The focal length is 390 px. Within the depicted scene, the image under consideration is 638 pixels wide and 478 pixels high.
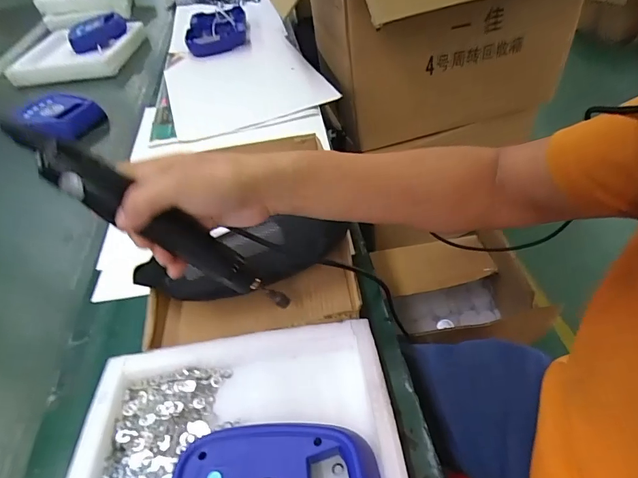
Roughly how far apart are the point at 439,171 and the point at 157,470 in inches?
15.64

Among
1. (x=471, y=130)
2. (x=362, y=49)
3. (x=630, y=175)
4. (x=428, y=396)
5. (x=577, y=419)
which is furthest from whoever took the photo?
(x=471, y=130)

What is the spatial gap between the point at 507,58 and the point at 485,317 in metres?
0.722

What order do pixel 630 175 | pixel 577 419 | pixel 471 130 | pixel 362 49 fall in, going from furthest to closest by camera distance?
pixel 471 130
pixel 362 49
pixel 577 419
pixel 630 175

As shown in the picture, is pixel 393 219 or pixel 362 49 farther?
pixel 362 49

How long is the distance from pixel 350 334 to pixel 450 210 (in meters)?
0.174

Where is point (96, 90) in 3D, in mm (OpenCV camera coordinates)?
(-597, -399, 1162)

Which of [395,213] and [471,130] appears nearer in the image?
[395,213]

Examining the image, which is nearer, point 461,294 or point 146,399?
point 146,399

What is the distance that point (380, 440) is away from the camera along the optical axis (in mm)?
335

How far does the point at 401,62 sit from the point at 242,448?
3.154 feet

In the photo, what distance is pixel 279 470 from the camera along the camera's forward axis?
32.0 cm

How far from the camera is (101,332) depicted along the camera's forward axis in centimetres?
52.6

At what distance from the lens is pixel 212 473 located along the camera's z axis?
322 mm

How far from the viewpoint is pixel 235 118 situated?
1.151 m

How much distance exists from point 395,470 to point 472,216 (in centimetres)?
26.6

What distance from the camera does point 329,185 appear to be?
38.0 cm

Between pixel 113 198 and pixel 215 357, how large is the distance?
0.631ft

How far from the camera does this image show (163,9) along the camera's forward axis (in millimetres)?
1653

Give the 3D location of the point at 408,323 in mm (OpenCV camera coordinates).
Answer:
(264, 249, 1117)

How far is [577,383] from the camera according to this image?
0.402 meters

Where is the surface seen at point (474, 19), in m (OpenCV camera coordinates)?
(0.393, -0.546, 0.995)

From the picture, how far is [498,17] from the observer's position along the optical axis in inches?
39.54
